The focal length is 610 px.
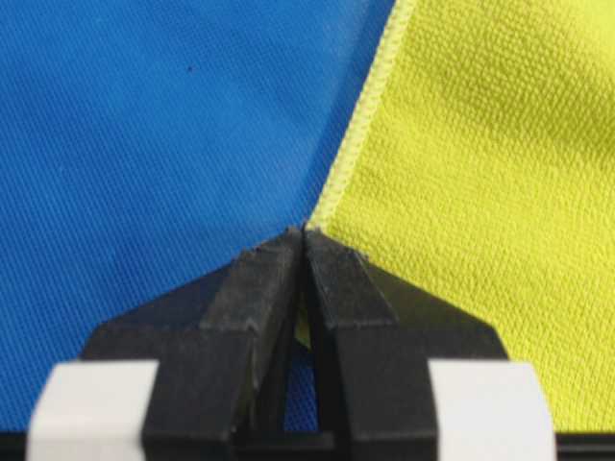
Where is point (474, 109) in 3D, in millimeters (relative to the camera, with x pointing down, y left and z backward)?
(-27, -41, -141)

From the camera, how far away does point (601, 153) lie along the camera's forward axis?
0.135 meters

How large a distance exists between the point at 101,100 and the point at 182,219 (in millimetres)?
36

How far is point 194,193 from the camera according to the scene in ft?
0.466

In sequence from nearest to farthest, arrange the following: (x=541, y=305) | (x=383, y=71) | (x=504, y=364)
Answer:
(x=504, y=364)
(x=541, y=305)
(x=383, y=71)

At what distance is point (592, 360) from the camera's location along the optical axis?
88 mm

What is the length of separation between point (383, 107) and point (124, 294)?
2.86 inches

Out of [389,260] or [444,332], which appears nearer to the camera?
[444,332]

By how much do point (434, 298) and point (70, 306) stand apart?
6.1 cm

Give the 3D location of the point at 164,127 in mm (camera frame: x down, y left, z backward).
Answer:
(-24, 31, -145)

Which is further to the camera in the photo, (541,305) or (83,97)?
(83,97)

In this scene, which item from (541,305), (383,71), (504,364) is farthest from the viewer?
(383,71)

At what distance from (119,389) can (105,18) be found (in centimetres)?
11.8

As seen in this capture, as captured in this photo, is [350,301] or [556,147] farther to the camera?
[556,147]

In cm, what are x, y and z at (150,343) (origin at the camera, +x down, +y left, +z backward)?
(1.3, 1.6, -6.7)

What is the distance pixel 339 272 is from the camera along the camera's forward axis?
0.095 m

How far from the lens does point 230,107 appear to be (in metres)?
0.147

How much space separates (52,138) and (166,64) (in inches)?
1.28

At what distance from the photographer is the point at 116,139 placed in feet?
0.475

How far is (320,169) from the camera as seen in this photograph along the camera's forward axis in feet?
0.470

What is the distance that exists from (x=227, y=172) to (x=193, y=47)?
0.033 m

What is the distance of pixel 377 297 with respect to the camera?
0.272ft

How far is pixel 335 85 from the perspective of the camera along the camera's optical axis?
0.485 ft
